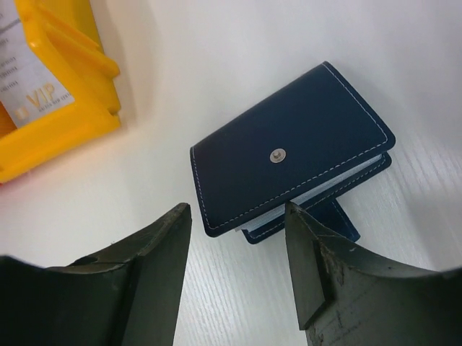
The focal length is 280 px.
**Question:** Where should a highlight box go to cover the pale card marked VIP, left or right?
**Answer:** left

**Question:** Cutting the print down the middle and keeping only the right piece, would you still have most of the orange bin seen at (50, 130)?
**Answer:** no

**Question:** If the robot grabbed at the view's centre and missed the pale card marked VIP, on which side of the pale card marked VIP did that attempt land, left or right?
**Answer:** right

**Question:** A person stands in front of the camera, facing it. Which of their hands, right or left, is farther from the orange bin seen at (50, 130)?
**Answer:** left

